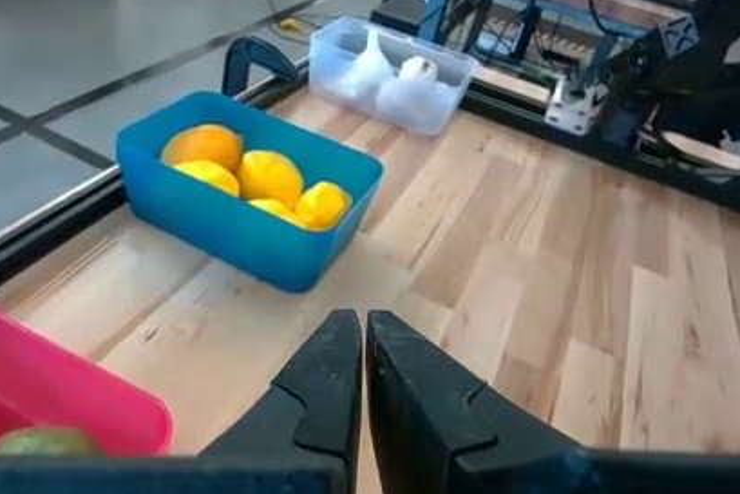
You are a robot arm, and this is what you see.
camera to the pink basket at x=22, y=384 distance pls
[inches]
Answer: 12.2 in
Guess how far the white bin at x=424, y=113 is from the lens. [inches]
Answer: 26.5 in
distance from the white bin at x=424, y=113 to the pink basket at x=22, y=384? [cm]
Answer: 51.0 cm
